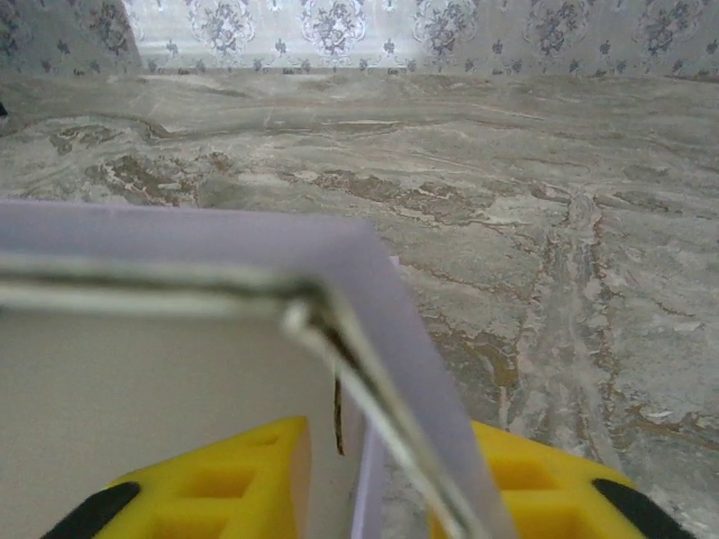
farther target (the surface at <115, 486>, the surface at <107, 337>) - the surface at <107, 337>
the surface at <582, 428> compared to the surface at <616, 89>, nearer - the surface at <582, 428>
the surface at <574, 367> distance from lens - 19.6 cm
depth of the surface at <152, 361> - 19.8 cm
